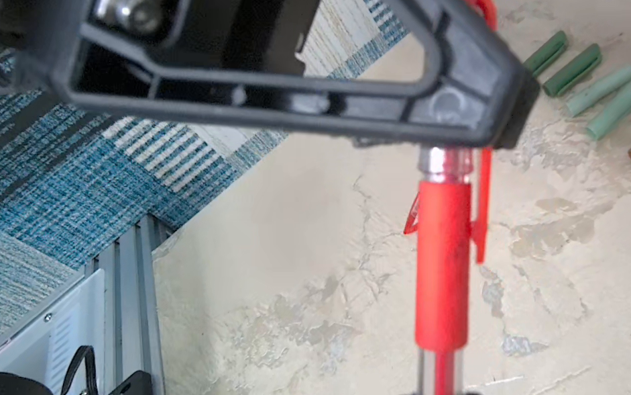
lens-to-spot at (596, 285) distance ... 24.8 centimeters
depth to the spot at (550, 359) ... 24.5 centimeters
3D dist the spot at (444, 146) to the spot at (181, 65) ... 5.3 centimeters
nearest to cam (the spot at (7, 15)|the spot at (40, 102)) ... the spot at (7, 15)
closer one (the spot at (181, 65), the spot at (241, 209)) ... the spot at (181, 65)
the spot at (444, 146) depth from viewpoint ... 7.6 centimeters
